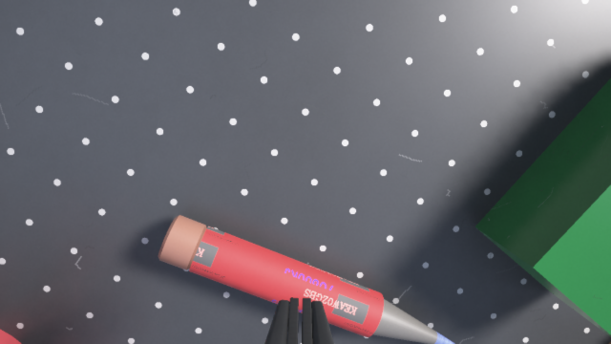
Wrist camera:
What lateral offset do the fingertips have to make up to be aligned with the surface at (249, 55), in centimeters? 2 centimeters to the left
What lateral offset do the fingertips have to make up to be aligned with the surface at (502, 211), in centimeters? 8 centimeters to the right
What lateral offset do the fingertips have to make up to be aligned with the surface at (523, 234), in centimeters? 8 centimeters to the right
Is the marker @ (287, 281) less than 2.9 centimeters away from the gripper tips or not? no
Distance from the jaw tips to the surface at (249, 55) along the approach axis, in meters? approximately 0.07 meters
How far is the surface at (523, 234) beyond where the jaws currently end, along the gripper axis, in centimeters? approximately 5 centimeters
